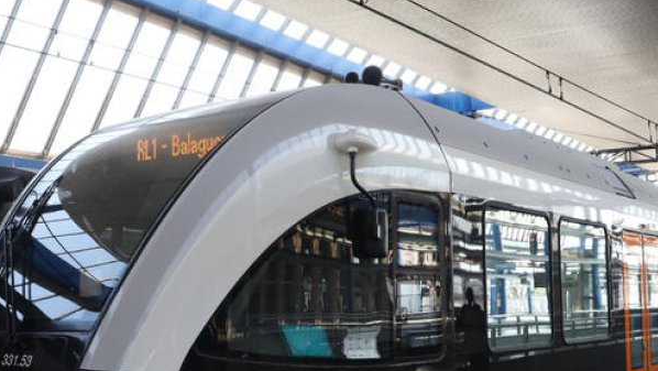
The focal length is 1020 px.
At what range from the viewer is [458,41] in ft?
68.0

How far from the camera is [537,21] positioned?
19.0 m

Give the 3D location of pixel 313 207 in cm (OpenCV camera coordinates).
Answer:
(-9, 13, 623)

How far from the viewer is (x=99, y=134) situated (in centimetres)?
725

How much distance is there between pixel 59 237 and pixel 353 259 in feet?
5.90

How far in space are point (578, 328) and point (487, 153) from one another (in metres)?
2.06

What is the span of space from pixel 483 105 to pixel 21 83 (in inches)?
554

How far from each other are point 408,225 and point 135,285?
81.5 inches

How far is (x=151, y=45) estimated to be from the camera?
92.1 ft

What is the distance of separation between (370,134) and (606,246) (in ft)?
13.9

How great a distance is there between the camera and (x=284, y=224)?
19.8 feet

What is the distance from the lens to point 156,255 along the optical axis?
5.67 metres

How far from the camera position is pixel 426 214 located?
23.3 feet

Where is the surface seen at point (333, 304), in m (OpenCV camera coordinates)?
(0.03, 0.73, 6.29)

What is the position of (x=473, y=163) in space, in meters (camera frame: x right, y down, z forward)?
(1.11, -0.17, 7.77)

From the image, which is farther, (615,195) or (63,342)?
(615,195)

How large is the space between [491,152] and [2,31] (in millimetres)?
19289

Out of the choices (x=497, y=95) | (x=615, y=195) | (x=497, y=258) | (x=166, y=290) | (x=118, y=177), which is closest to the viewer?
(x=166, y=290)

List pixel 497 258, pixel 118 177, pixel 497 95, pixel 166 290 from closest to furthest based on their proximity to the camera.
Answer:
pixel 166 290, pixel 118 177, pixel 497 258, pixel 497 95

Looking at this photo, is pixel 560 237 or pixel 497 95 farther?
pixel 497 95

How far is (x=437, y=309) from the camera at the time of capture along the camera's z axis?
7.08 m

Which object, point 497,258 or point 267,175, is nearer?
point 267,175

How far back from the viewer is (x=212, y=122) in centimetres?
649
